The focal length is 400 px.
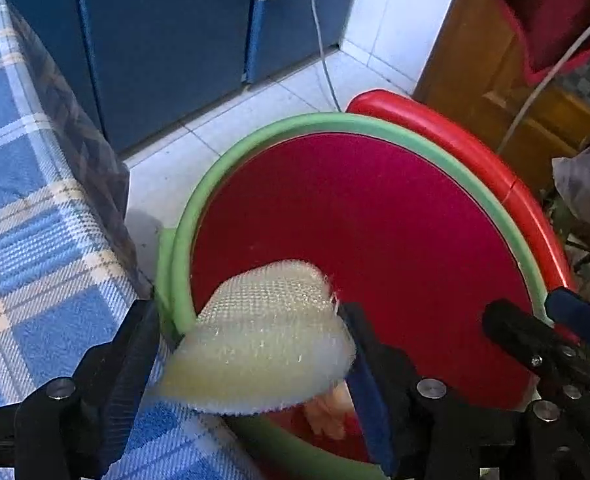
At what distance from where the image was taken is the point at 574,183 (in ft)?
1.142

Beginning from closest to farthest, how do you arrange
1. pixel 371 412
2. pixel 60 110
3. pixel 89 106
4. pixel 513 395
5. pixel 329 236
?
pixel 371 412 < pixel 513 395 < pixel 60 110 < pixel 329 236 < pixel 89 106

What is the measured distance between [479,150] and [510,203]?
0.048 m

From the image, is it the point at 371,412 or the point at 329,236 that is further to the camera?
the point at 329,236

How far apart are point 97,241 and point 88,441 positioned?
0.087 m

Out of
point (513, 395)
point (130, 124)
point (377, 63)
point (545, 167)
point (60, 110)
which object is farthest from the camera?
point (377, 63)

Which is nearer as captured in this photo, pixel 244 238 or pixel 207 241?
pixel 207 241

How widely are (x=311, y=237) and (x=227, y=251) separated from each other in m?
0.113

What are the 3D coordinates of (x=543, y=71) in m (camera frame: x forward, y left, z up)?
(0.627, -0.494, 0.307)

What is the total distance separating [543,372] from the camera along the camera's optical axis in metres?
0.125

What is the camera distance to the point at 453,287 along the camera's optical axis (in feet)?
1.061

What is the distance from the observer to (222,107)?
36.84 inches

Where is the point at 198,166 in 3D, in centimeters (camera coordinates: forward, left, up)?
(83.9, 20.6, 15.6)

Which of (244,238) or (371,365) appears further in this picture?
(244,238)

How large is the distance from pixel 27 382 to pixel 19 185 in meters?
0.080

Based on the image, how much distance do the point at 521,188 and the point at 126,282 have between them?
0.925ft

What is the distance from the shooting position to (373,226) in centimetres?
35.1

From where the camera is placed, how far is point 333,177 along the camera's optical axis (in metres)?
0.314

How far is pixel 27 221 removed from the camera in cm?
12.9

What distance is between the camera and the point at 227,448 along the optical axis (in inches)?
4.32

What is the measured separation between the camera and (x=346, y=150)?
295mm

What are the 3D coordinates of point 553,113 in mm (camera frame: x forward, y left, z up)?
(738, -588, 262)

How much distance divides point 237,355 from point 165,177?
0.773 metres
